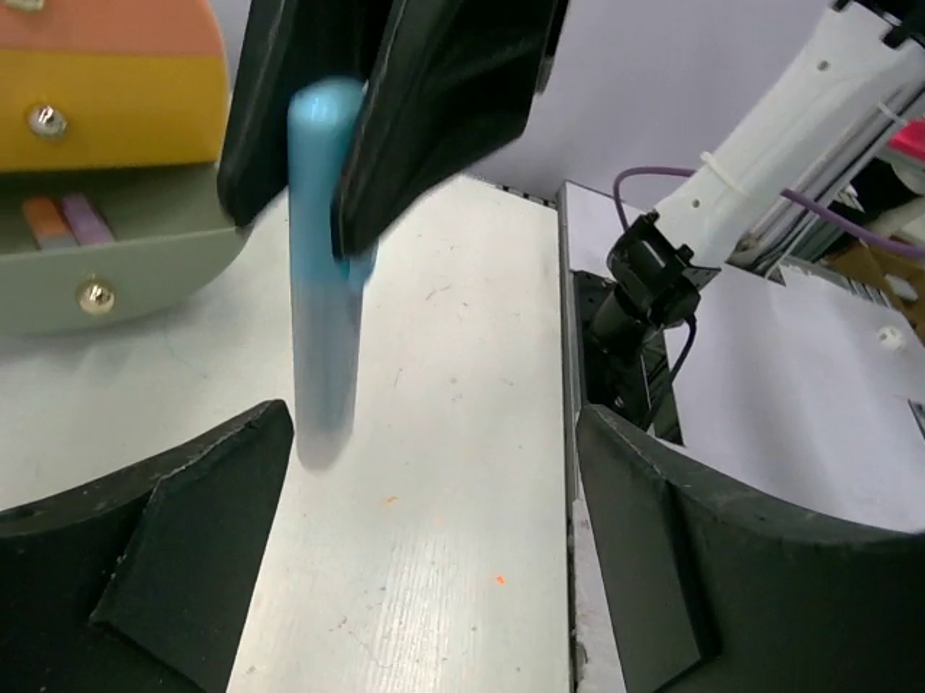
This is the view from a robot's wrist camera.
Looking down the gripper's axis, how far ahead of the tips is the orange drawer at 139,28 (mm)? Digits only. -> 289
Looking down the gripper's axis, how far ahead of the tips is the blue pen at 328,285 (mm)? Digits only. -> 14
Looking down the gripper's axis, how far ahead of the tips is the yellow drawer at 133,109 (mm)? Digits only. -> 279
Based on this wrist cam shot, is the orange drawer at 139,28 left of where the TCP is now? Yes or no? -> yes
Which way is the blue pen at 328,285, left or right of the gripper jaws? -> left
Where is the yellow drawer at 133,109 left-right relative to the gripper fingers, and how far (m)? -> 0.209 left
